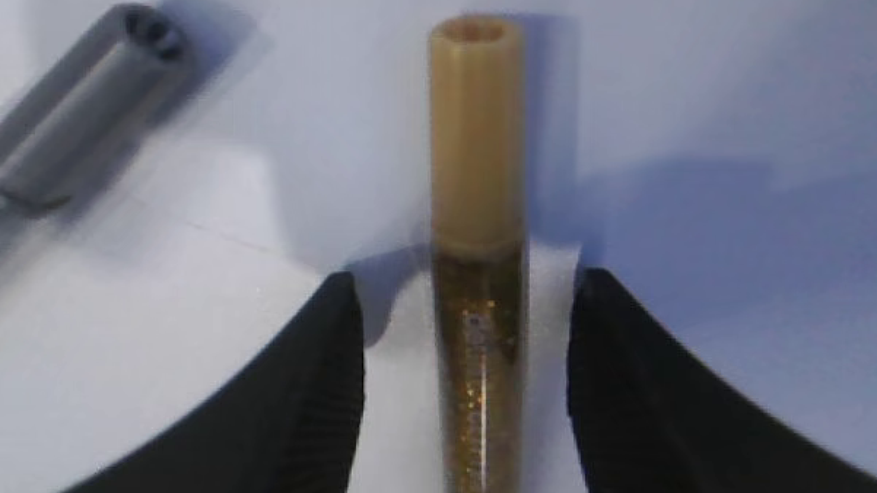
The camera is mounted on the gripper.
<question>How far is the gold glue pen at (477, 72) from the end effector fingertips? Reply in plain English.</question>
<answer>From the fingertips, the distance to the gold glue pen at (477, 72) comes to 46 millimetres.</answer>
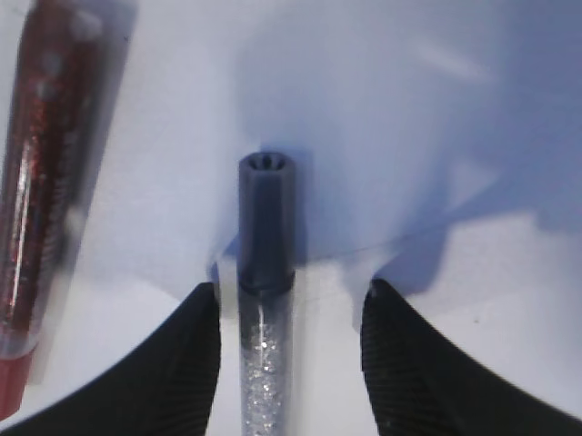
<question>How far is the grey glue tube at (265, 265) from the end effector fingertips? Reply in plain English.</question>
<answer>From the fingertips, the distance to the grey glue tube at (265, 265) comes to 23 millimetres.</answer>
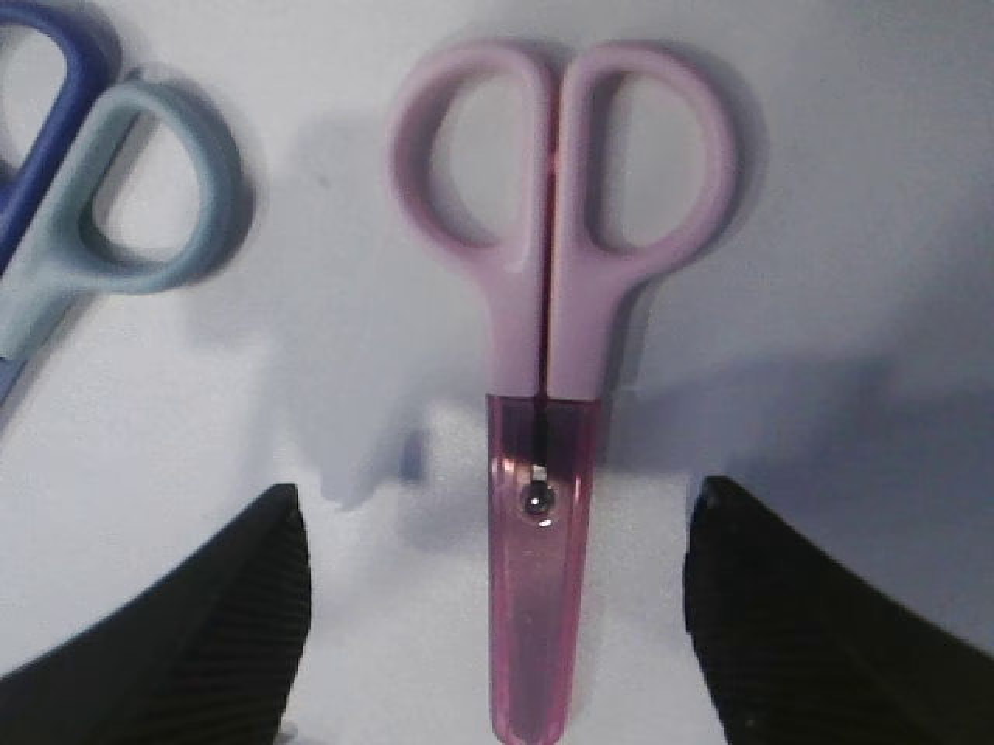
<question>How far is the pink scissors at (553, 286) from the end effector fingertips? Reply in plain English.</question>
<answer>From the fingertips, the distance to the pink scissors at (553, 286) comes to 36 millimetres.</answer>
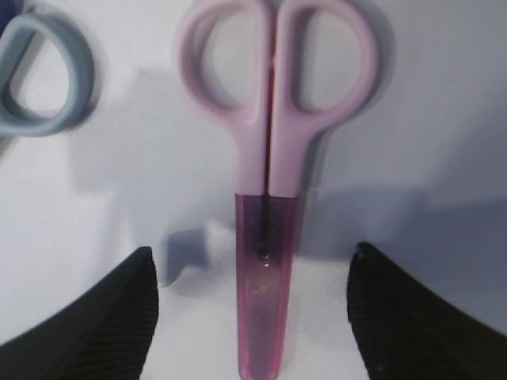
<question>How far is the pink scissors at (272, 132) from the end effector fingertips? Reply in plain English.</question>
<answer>From the fingertips, the distance to the pink scissors at (272, 132) comes to 40 millimetres.</answer>
